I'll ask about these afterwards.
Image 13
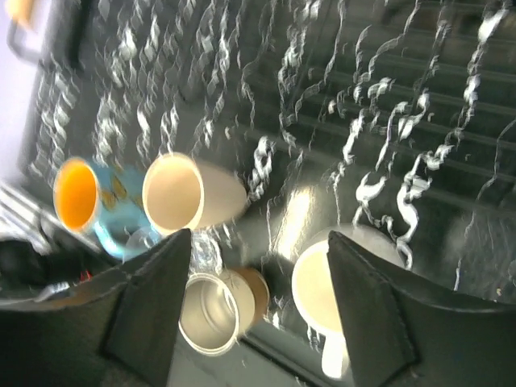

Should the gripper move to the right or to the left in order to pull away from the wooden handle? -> Right.
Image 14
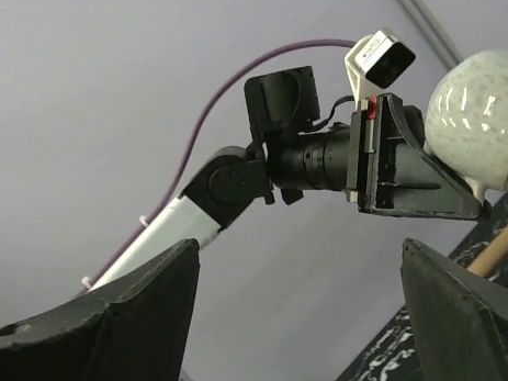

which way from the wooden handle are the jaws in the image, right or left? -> Left.
